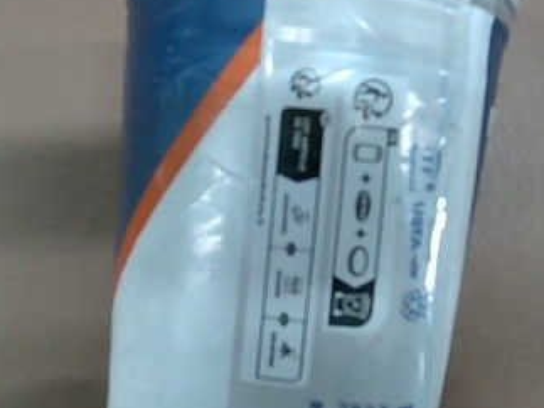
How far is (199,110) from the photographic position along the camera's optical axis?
0.10 m

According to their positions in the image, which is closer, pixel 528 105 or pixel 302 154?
pixel 302 154

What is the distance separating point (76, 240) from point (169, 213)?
0.10 metres

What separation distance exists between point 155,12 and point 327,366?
59mm

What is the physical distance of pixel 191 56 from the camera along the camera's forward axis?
0.316ft

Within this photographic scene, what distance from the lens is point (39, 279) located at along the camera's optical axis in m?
0.19

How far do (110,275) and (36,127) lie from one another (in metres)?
0.05

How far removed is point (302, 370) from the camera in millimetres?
98

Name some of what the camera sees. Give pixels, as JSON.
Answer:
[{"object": "clear can", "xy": [300, 275]}]

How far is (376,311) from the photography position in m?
0.10

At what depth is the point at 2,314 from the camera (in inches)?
7.38

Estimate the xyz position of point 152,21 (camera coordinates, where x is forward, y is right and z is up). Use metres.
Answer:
(0.100, -0.018, 0.028)

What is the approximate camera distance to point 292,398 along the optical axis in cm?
9.8

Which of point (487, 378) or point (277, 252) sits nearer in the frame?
point (277, 252)

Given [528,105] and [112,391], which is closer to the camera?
[112,391]

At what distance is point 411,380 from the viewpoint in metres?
0.10

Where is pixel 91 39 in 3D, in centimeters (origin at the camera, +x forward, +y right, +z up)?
(18.2, -4.9, 4.5)
